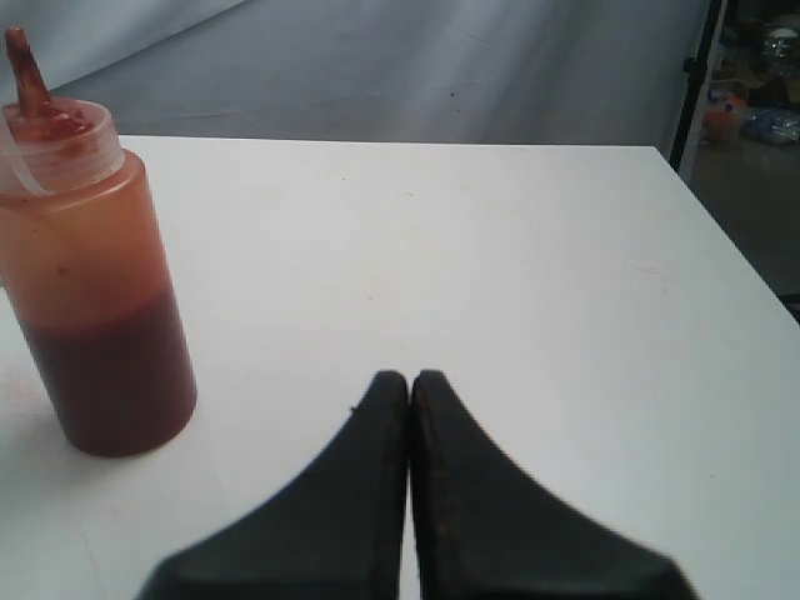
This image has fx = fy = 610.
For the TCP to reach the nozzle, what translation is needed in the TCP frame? Left 150mm, up 69mm, forward 160mm
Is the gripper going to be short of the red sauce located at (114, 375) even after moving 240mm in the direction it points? No
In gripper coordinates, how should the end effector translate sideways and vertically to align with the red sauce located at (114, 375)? Left 143mm, down 82mm
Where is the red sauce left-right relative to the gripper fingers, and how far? Left 143mm
